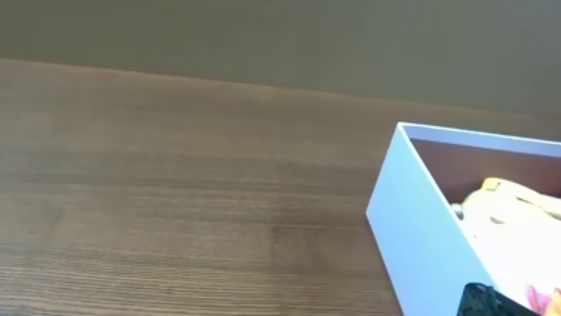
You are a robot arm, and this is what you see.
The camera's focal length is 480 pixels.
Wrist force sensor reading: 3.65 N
> Is the surface at <475, 159> more than 200 millimetres from where the picture was taken?
Yes
> Please give distance of the surface at <304, 24> from the container near <413, 255>. Tell me briefly.
Close to 351 millimetres.
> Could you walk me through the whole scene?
A brown surface with wood grain fills most of the view, with a plain grey-green area behind it. On the right, partly cut off, is an open-topped, pale box with a dark reddish-brown interior and some yellow and whitish items inside. A small black object pokes in at the bottom edge in front of the box.
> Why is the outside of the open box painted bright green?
It isn't green; it's white or pale blue.
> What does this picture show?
It shows an open, light-coloured box holding yellowish items, sitting at the right side of a brown wood-grain surface.
> Is it the surface at <304, 24> or the container near <413, 255> that's farther from the camera? Tell me briefly.
The surface at <304, 24>, it's more distant.
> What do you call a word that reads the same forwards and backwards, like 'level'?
A word like that is called a palindrome.
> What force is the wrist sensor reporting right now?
The wrist sensor is reporting 3.65 N.
> For my depth test, please say which of the surface at <169, 303> and the surface at <278, 218> is the farther object. Tell me briefly.
The surface at <278, 218> is farther.
